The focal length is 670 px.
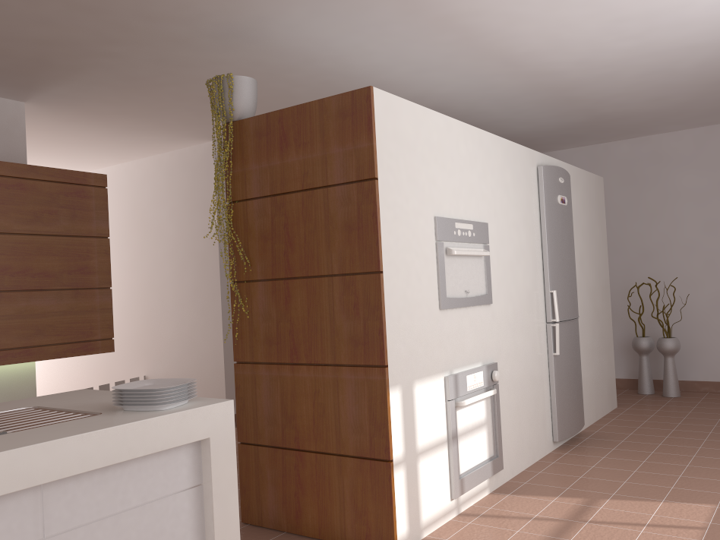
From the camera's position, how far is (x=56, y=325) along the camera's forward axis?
4.17 metres

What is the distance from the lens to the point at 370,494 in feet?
9.51

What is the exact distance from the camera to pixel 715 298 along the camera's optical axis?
6367 millimetres

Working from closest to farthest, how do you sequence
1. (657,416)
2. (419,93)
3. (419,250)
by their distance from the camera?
(419,250)
(419,93)
(657,416)

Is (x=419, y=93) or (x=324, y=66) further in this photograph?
(x=419, y=93)

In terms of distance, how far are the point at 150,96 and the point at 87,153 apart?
191 centimetres

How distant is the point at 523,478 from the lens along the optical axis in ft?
12.7

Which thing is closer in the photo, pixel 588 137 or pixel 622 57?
pixel 622 57

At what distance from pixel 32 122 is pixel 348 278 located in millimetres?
3320

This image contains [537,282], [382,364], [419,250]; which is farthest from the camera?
[537,282]

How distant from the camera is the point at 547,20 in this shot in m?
3.58

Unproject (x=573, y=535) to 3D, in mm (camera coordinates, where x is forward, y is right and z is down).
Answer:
(2971, 937, 1170)

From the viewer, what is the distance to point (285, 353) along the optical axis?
3.17m

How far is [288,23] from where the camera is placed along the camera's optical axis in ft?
11.2

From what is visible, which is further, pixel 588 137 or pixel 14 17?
pixel 588 137

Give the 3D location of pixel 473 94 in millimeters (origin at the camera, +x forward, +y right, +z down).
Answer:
(4893, 820, -1268)

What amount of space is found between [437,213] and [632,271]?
4189 mm

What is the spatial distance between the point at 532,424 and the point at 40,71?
3624 millimetres

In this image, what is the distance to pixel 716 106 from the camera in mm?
5663

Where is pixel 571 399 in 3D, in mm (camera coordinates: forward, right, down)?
(4647, 1453, 887)

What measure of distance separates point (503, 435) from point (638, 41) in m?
2.42

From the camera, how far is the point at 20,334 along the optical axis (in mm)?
3971

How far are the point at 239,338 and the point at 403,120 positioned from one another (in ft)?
4.33
